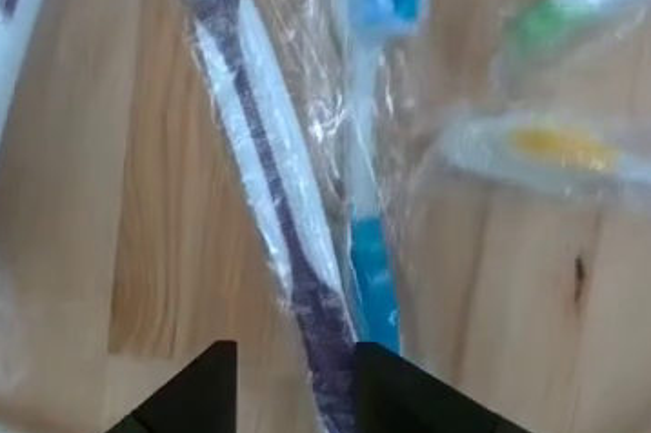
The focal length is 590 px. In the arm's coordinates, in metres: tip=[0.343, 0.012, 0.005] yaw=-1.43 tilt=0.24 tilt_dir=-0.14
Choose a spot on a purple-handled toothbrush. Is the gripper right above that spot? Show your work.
Purple-handled toothbrush: pixel (273, 190)
Where the gripper would land: (282, 339)
Gap right in the image ≈ -0.001 m
Gap up in the image ≈ 0.033 m
Image right, in the arm's axes = (cos(yaw), sin(yaw)) = (cos(-1.43), sin(-1.43)) = (0.140, -0.990)
Image up, in the arm's axes = (-sin(yaw), cos(yaw)) = (0.990, 0.140)
Move = gap right × image right + gap up × image up = -0.001 × (0.140, -0.990) + 0.033 × (0.990, 0.140) = (0.033, 0.006) m
New position = tip + move = (0.343, 0.012) + (0.033, 0.006) = (0.376, 0.018) m
Distance to move = √(0.033² + 0.006²) = 0.034 m
Lined up (within 0.02 m)? 0.034 ≥ 0.02, so no
